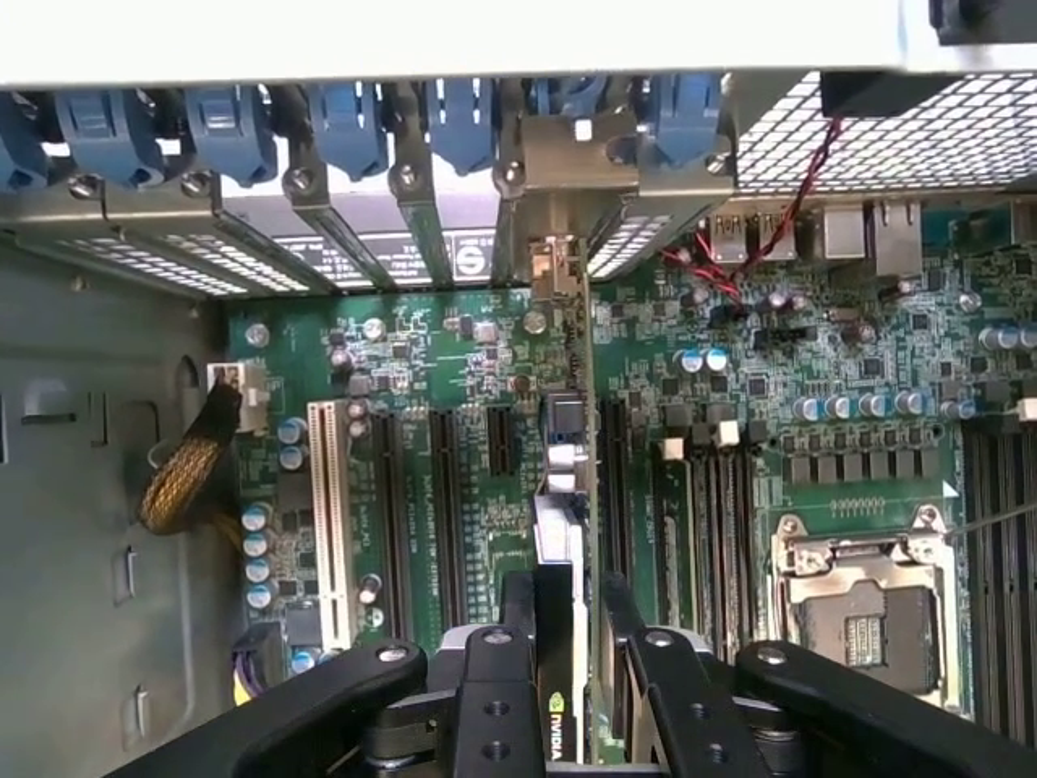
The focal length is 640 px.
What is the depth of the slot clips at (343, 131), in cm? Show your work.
Actual size ~ 1.1 cm
Endpoints: (314, 136), (380, 125)
Size in pixels = sqrt((380 - 314)**2 + (136 - 125)**2) = 67 px
Distance from the camera = focal length * actual size / size in pixels = 640 * 1.1 / 67 = 10.5 cm
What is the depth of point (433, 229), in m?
0.15
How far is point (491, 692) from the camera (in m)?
0.09
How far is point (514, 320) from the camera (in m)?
0.23
